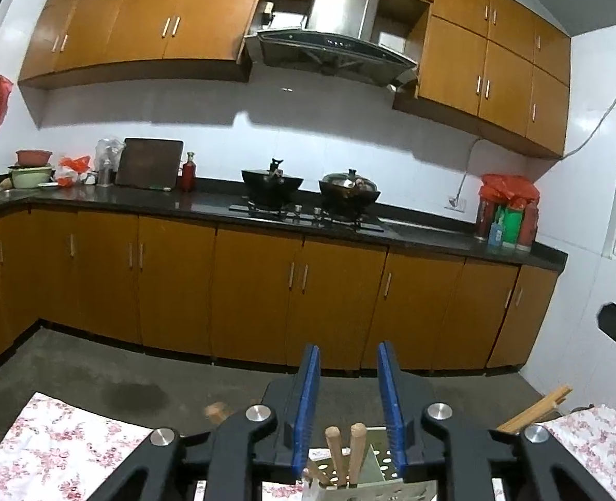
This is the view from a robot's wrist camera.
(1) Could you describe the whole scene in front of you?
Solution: I'm looking at a kitchen with brown cabinets above and below a dark counter, where two dark pans sit on a stove beneath a range hood. A cutting board, bowls, bottles and red bags are also along the counter. Closer to me, a light-coloured holder with wooden-handled utensils stands near a flower-patterned cloth, between my black and blue gripper fingers.
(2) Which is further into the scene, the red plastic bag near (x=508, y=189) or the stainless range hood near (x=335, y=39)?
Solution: red plastic bag
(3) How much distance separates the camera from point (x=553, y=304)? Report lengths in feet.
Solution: 5.0
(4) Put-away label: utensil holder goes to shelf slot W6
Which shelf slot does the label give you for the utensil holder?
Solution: Slot W6
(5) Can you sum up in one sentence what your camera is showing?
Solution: My gripper is over a flower-patterned cloth, facing a kitchen with brown cabinets, a dark countertop and two dark pans on a stove.
